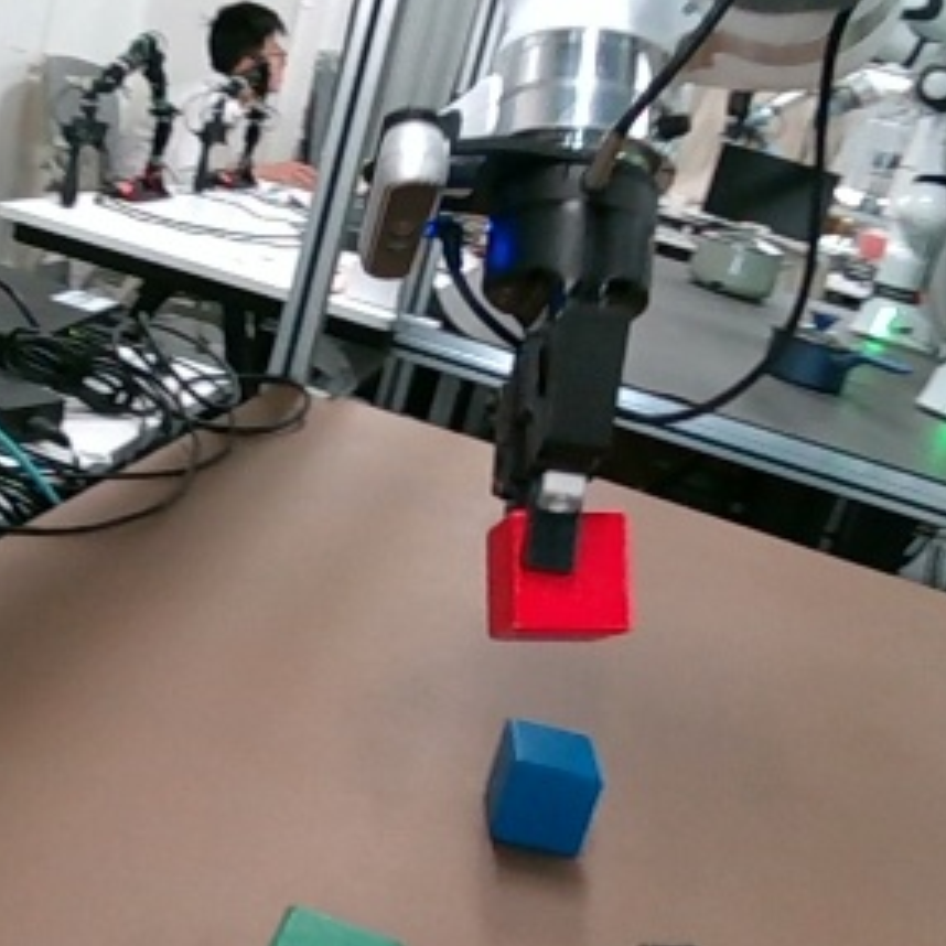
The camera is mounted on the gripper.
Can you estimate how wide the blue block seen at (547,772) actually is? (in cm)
6 cm
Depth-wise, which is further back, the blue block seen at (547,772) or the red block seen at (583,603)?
the blue block
